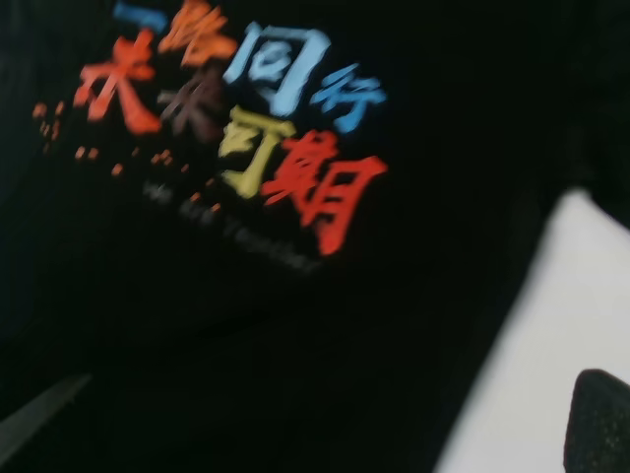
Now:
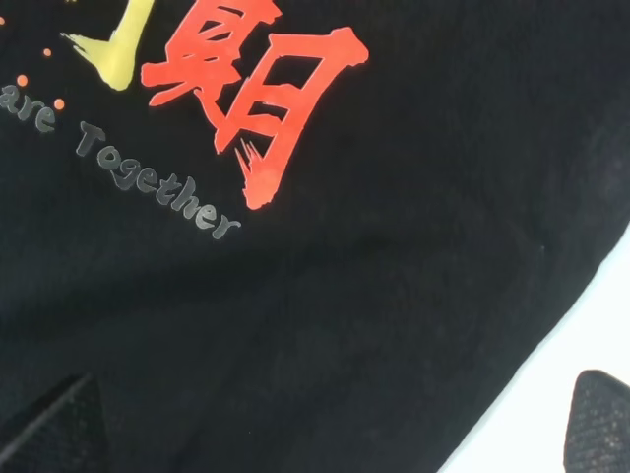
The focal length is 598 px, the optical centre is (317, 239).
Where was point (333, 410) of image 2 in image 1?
[387, 378]
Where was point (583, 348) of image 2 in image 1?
[549, 328]
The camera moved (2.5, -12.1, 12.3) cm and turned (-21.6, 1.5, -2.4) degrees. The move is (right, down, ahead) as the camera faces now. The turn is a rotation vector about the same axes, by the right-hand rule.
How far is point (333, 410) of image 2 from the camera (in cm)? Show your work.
Same point in image 1: (387, 378)
Lens distortion: small
Corrected for the turn = (387, 378) rotated by (21.6, -1.5, 2.4) degrees = (369, 152)
Parallax in y = 152 - 410 = -258 px
Pixels from centre = 152 - 239 = -87 px
Depth = (focal length × move down - pixels from centre × move ahead) / parallax = (598 × (-12.1) - (-87) × 12.3) / (-258) = (-7235.8 - (-1070.1)) / (-258) = -6165.7 / (-258) = 23.9 cm
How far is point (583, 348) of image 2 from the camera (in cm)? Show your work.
Same point in image 1: (549, 328)
Lens distortion: small
Corrected for the turn = (549, 328) rotated by (21.6, -1.5, 2.4) degrees = (535, 109)
Parallax in y = 109 - 348 = -239 px
Pixels from centre = 109 - 239 = -130 px
Depth = (focal length × move down - pixels from centre × move ahead) / parallax = (598 × (-12.1) - (-130) × 12.3) / (-239) = (-7235.8 - (-1599)) / (-239) = -5636.8 / (-239) = 23.6 cm
